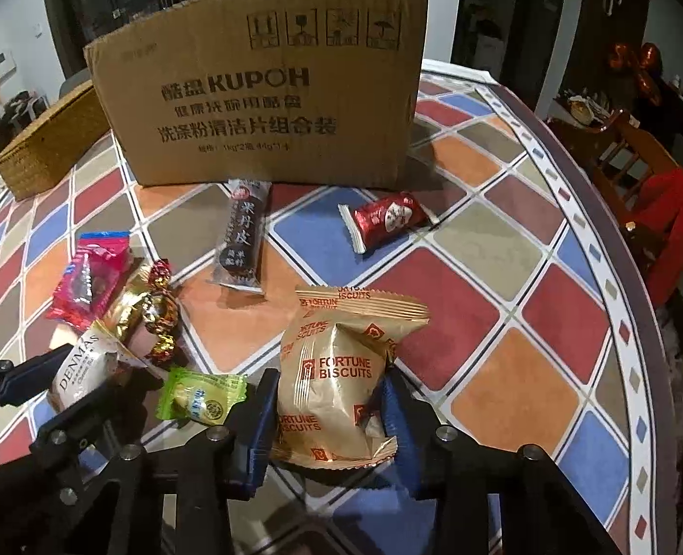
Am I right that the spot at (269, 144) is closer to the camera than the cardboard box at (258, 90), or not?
No.
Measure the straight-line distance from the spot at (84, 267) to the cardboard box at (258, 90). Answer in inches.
6.3
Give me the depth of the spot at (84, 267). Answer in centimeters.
14.5
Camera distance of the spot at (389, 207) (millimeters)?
182
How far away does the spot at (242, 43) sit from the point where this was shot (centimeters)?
12.6
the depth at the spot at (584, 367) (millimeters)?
139
